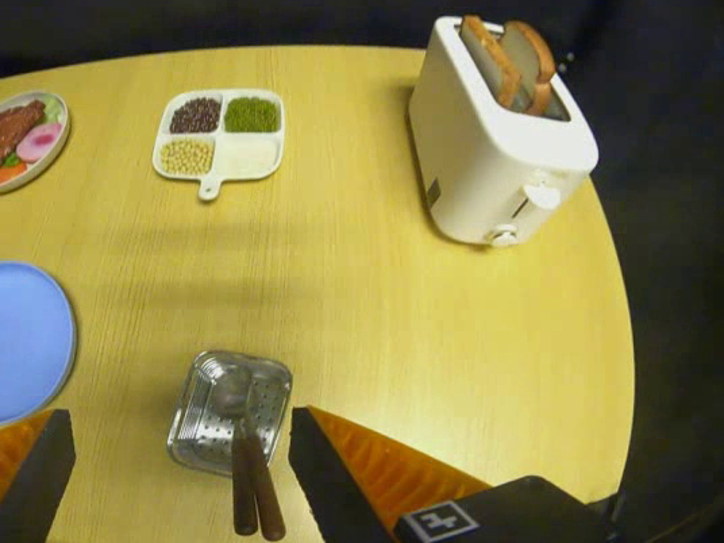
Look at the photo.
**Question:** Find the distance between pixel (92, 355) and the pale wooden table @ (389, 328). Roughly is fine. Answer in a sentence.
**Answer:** Pixel (92, 355) and the pale wooden table @ (389, 328) sit about 29 centimetres from each other.

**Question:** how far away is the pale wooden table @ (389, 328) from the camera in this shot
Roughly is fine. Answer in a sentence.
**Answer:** From the viewpoint of this photo, the pale wooden table @ (389, 328) is 43 centimetres away.

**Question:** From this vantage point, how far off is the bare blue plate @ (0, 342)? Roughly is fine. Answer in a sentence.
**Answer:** The depth at the bare blue plate @ (0, 342) is 35 centimetres.

